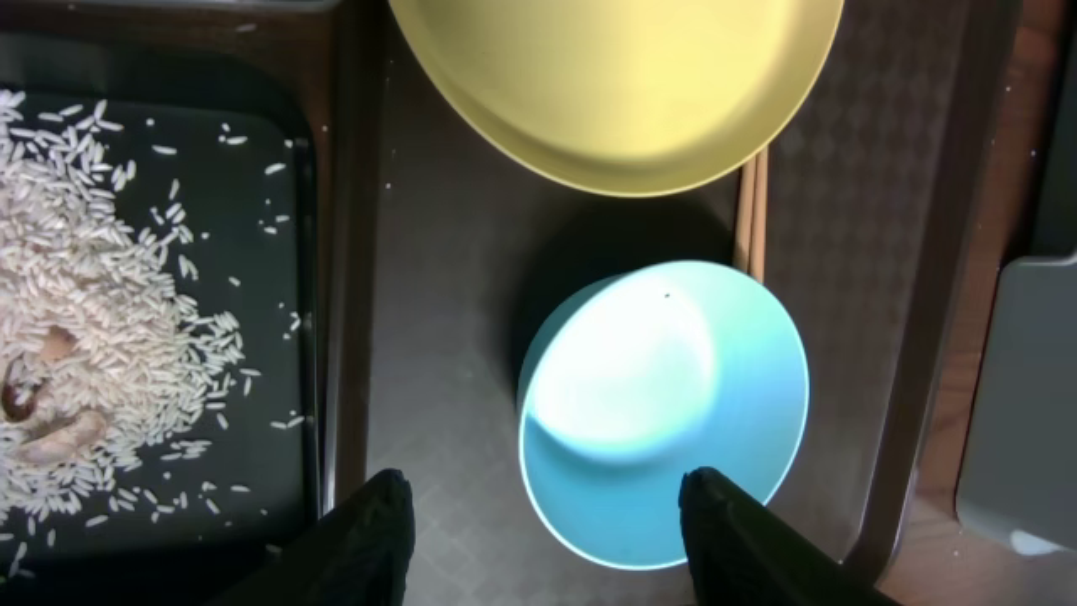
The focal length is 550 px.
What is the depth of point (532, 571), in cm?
24.9
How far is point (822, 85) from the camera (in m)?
0.249
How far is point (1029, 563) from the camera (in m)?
0.362
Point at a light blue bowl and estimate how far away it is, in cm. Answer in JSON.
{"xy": [663, 377], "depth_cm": 25.0}
